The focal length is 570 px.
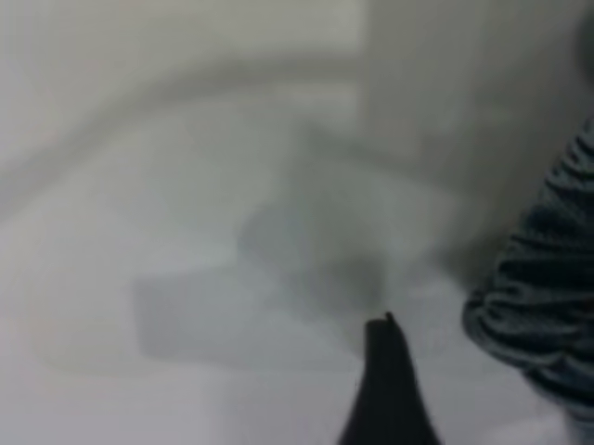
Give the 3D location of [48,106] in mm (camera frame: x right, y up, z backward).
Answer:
(-47, 23, -106)

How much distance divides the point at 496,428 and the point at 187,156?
3.61 inches

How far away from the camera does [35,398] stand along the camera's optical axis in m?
0.127

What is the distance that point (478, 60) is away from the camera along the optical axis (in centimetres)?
10.3

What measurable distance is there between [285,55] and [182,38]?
18 mm

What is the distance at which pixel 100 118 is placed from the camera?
107 millimetres

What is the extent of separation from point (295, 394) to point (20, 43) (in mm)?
89

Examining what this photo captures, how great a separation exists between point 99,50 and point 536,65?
0.258 feet

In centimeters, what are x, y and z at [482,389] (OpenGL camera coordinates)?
(4.0, -3.6, -12.8)

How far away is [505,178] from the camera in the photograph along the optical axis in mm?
112

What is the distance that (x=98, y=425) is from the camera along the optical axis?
12.8 centimetres

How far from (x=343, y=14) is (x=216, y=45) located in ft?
0.076

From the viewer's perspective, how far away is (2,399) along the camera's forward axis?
126mm

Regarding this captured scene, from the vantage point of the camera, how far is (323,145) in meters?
0.110

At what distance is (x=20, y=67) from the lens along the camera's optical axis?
0.341 feet

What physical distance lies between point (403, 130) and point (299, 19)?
0.092 feet

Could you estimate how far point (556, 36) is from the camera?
0.102 metres

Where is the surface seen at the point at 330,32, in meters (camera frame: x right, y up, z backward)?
(0.005, 0.035, -0.101)
